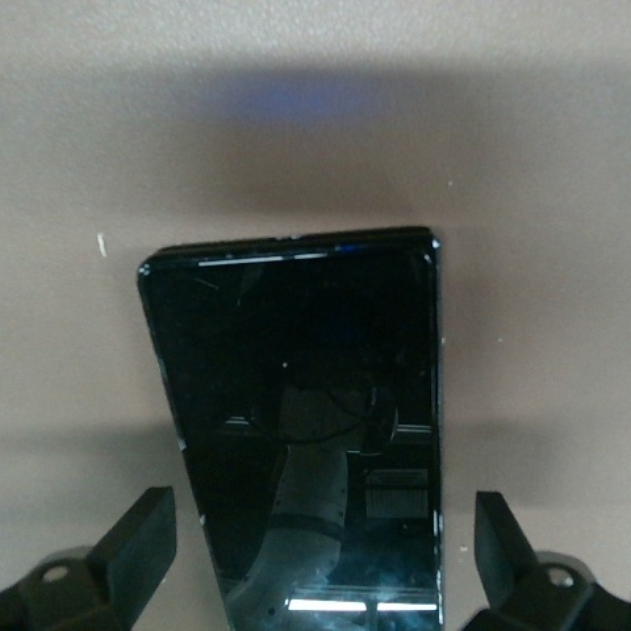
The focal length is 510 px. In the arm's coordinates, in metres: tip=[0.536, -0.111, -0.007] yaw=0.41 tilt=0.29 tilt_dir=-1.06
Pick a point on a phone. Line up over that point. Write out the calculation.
Phone: pixel (301, 421)
Where the gripper would land: (330, 502)
Gap right in the picture ≈ -0.006 m
Gap up in the picture ≈ 0.042 m
Picture right, in the arm's axes = (cos(yaw), sin(yaw)) = (cos(0.41), sin(0.41)) = (0.917, 0.399)
Picture up, in the arm's axes = (-sin(yaw), cos(yaw)) = (-0.399, 0.917)
Move = gap right · picture right + gap up · picture up = -0.006 · (0.917, 0.399) + 0.042 · (-0.399, 0.917) = (-0.022, 0.036) m
New position = tip + move = (0.536, -0.111) + (-0.022, 0.036) = (0.514, -0.075) m
Distance to move = √((-0.022)² + 0.036²) = 0.042 m
Lined up before the move (within 0.02 m)? 0.042 ≥ 0.02, so no
